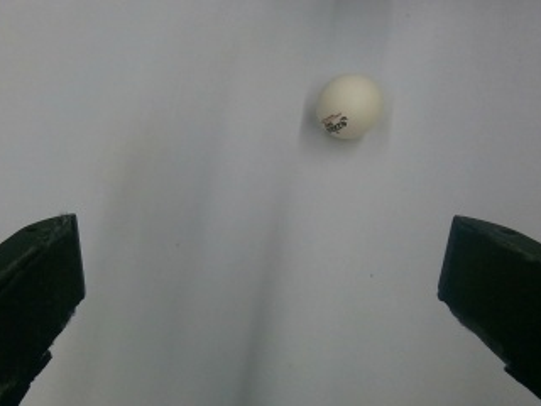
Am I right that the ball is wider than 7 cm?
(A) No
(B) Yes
A
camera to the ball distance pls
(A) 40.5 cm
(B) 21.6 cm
B
